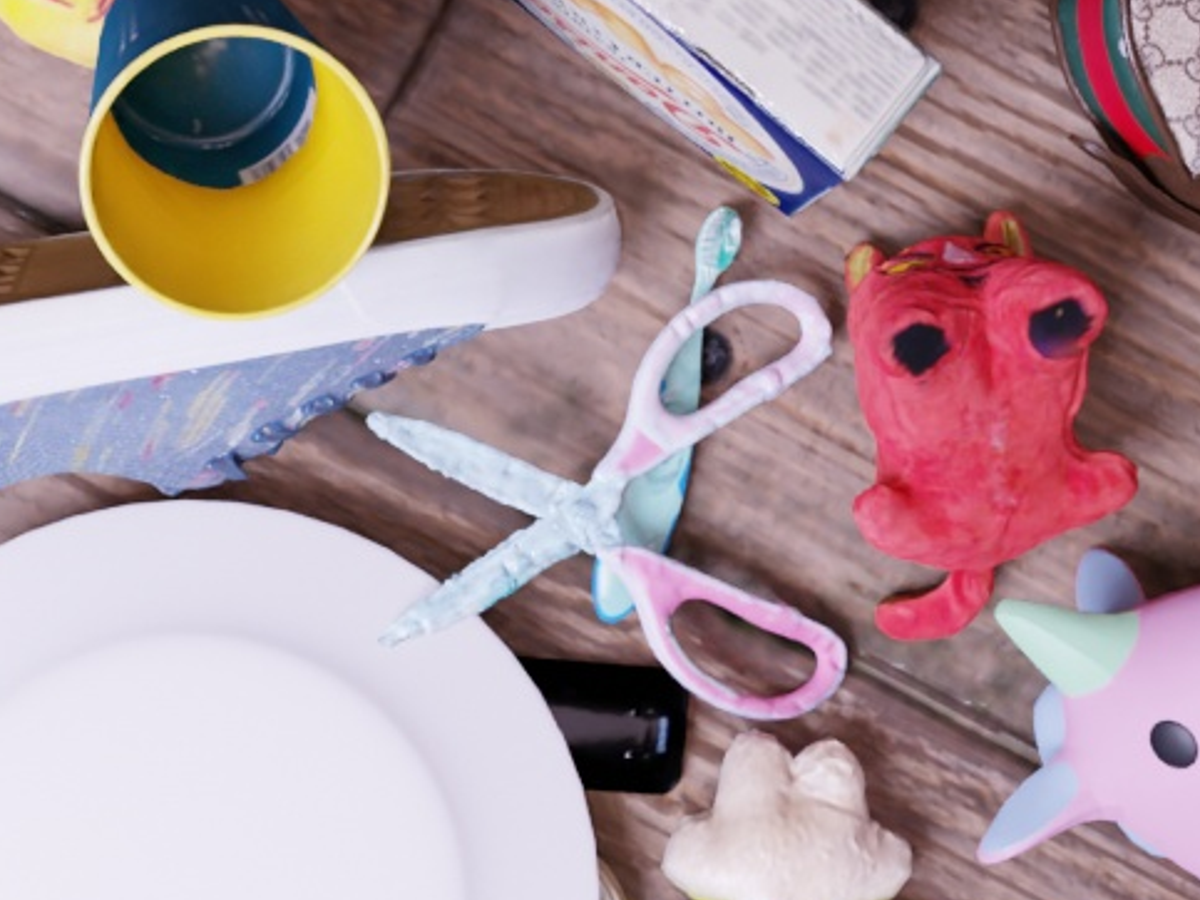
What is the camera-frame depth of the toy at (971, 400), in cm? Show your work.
Opposite edges: (947, 235), (947, 638)
Physical span across the line of sight ≈ 12.4 cm
Span in the image = 638 - 235 = 403 px
Focal length ≈ 2280 px
Distance = focal length × physical span / span in the image = 2280 × 12.4 / 403 = 70.2 cm
